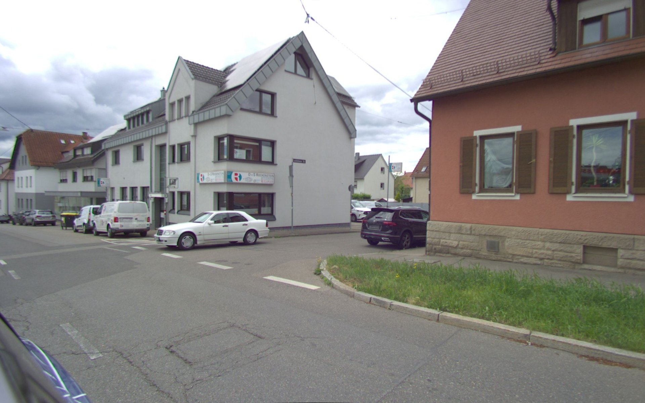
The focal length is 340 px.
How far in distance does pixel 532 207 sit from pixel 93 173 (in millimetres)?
41077

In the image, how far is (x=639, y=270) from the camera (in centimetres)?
673

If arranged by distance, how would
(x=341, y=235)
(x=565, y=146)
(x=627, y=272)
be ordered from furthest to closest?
(x=341, y=235), (x=565, y=146), (x=627, y=272)

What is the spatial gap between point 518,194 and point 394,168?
21.6 m

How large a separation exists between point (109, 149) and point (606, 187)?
3549 cm

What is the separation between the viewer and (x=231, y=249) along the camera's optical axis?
455 inches

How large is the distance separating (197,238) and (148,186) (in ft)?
48.9

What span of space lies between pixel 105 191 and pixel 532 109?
34.5m

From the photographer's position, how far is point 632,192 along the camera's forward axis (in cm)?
687

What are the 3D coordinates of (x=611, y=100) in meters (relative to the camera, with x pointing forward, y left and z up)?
(7.10, -6.24, 2.06)

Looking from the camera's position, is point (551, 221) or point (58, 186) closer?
point (551, 221)

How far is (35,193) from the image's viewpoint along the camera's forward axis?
4765 cm

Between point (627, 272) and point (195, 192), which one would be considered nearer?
point (627, 272)

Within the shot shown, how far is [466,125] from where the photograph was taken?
9.21 meters

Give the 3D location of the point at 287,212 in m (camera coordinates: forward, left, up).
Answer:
(20.39, 1.81, -0.73)

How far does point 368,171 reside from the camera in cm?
5495

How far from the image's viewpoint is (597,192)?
7274 millimetres

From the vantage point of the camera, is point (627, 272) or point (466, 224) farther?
point (466, 224)

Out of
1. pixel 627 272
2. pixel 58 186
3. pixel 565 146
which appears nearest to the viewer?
pixel 627 272

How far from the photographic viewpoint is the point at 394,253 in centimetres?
1047

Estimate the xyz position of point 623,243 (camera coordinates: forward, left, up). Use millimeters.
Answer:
(6944, -6344, -873)

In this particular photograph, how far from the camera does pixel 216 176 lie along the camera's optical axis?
17.9 metres

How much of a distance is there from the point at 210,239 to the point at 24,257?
549 centimetres
